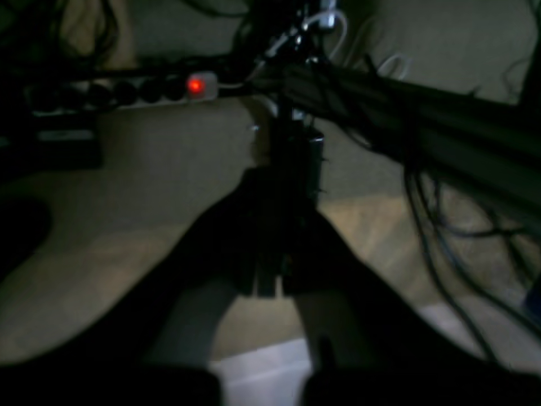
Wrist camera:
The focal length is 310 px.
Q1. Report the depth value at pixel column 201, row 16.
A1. 39.1 cm

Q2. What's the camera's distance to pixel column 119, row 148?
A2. 44.1 cm

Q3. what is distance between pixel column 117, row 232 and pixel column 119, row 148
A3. 14.8 cm

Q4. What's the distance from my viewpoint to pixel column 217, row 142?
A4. 47.9 cm

